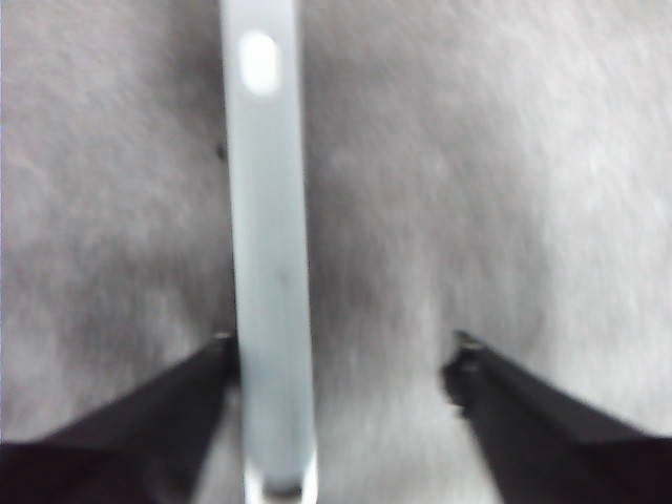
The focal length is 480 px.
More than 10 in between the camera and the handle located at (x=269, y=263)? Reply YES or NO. NO
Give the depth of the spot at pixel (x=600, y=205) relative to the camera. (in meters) 0.155 m
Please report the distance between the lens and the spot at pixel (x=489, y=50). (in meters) 0.154 m
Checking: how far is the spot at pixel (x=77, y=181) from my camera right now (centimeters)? 13.5 cm
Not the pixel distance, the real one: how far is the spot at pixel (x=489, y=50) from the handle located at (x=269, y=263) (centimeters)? 10.0 cm
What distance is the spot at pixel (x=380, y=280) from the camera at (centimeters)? 14.3 cm
